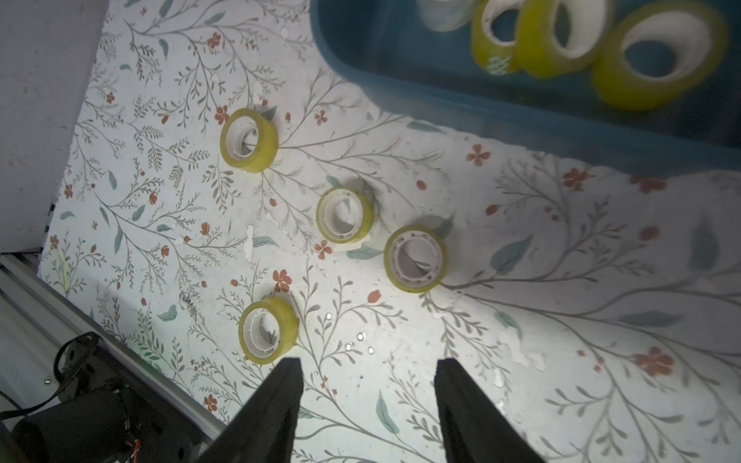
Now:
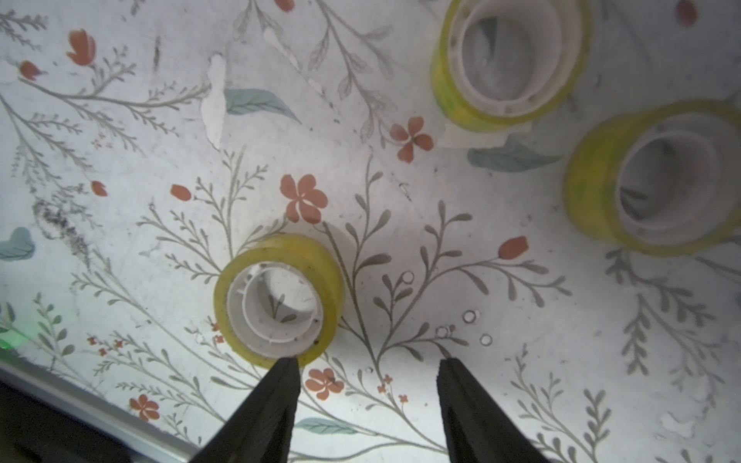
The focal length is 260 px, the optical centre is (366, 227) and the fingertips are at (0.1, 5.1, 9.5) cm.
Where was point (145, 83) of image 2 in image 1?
[225, 239]
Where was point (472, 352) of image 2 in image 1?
[365, 358]
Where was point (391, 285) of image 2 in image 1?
[322, 321]
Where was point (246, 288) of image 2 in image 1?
[251, 325]
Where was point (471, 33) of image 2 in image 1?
[339, 205]
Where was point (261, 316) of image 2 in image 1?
[261, 342]
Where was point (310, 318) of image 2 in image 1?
[277, 339]
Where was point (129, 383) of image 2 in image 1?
[205, 387]
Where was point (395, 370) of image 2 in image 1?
[328, 373]
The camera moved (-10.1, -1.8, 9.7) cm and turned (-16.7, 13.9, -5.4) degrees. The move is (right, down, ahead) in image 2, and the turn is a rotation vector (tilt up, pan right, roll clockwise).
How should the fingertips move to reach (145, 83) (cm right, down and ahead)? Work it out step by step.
Match in image 1: (225, 239)
Lens distortion: small, but non-square pixels can throw off triangulation
Estimated depth ~ 10.0 cm
Right of the camera ~ -8.6 cm
Down from the camera ~ -5.2 cm
From the fingertips = (right, down, depth) - fingertips = (-8.6, -5.2, 10.0) - (0.1, 5.1, 9.5) = (-8.7, -10.3, 0.5) cm
Would closing now pinch that exact spot? no
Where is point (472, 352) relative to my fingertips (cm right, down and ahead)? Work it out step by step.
Match in image 1: (365, 358)
Lens distortion: small
Without the rotation = (365, 358) rotated by (16.7, -13.9, 5.4) degrees = (295, 272)
Shift in x = 295 - 472 = -177 px
Pixels from centre = 295 - 366 = -71 px
Depth = (focal length * move right - pixels from centre * move ahead) / shift = (260 * (-10.1) - (-71) * 9.7) / (-177) = (-2626 - (-688.7)) / (-177) = -1937.3 / (-177) = 10.9 cm
Right of the camera ~ 4.5 cm
Down from the camera ~ 5.0 cm
From the fingertips = (right, down, depth) - fingertips = (4.5, 5.0, 10.9) - (0.1, 5.1, 9.5) = (4.4, -0.1, 1.4) cm
Would closing now pinch that exact spot? maybe
